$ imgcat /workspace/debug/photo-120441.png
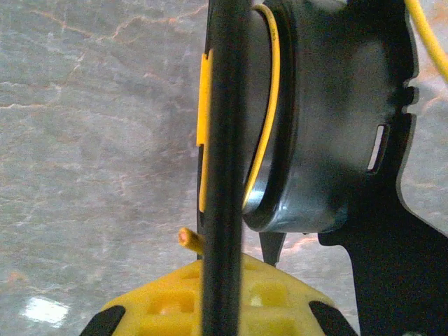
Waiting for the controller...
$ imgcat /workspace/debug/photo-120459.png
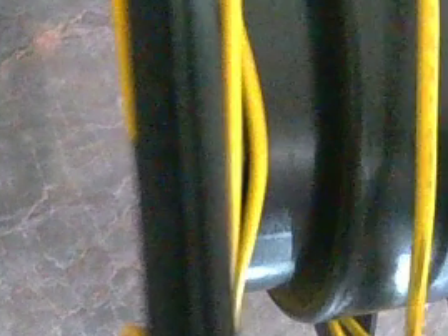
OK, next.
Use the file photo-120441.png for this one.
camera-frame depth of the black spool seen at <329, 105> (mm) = 93
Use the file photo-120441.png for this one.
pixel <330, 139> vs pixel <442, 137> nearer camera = pixel <330, 139>
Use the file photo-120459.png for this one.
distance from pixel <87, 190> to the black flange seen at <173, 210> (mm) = 305
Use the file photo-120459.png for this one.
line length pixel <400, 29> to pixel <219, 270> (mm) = 66
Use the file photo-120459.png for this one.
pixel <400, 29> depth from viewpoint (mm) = 98
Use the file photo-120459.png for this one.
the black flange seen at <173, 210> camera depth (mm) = 44
